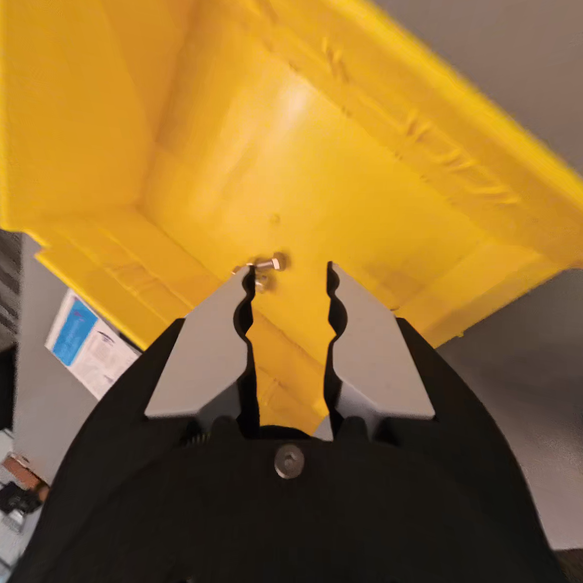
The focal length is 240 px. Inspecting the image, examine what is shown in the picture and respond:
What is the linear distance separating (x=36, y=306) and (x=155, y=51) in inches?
19.54

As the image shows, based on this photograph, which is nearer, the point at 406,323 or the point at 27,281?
the point at 406,323

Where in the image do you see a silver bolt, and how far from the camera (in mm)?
(268,264), 222 mm

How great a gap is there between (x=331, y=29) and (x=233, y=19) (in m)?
0.128

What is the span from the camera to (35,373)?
1.856 feet

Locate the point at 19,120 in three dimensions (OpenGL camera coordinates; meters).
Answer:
(-0.163, 0.103, -0.147)

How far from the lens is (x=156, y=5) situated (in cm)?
15.6

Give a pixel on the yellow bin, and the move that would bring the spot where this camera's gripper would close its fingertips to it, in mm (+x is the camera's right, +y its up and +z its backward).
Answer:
(94, 126), offset (-143, 105, -27)

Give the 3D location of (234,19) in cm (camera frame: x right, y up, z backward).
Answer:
(-3.8, 18.5, -16.6)

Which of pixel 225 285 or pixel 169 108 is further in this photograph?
pixel 169 108

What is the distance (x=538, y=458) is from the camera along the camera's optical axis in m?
0.224

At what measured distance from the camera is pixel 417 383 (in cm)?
6.9

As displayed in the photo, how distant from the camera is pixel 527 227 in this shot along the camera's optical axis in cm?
11.5

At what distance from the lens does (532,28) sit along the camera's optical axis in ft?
0.425

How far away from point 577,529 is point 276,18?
0.480 meters

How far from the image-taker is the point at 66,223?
0.667ft

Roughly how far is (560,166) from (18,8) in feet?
0.793

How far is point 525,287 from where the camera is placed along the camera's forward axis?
132mm

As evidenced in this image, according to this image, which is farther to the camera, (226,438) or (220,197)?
(220,197)
